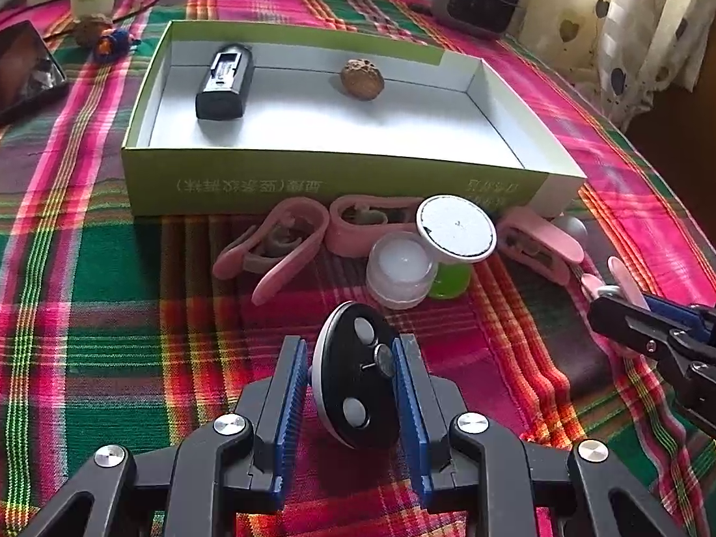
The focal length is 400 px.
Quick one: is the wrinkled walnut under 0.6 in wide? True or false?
false
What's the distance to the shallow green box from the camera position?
6.5 in
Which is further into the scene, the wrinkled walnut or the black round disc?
the wrinkled walnut
